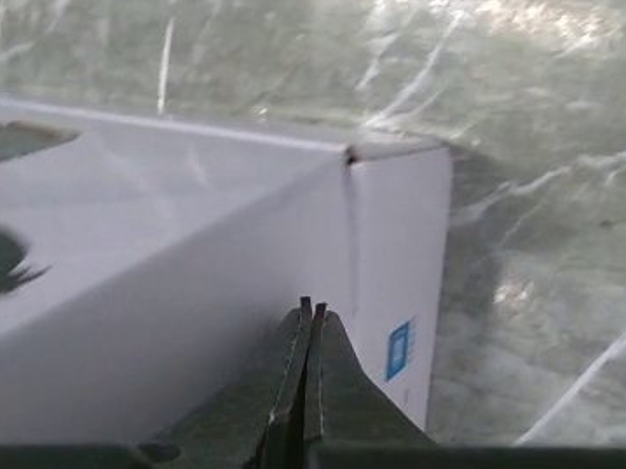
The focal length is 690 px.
Input: how much further back is the point at (164, 81) compared to the point at (375, 166)
(in cm) Round it.
Output: Looks like 10cm.
Input: How far into the scene is the point at (309, 387), counting from the camera (cm)? Round it.
Output: Approximately 10cm.
Input: Quick one: depth of the point at (621, 35) (cm)? Round it.
Output: 19cm, roughly.
Input: How far would I have to move to get from the point at (164, 81) to the point at (61, 182) in a straight line (cm)? Round it.
Output: Just about 13cm.
Input: Please report the distance between the lens and the point at (61, 182). (in cm) Round it.
Output: It's 16cm away.
Input: Guess how far the point at (501, 217) is from the lens. (in cm) Round it.
Output: It's 21cm away.
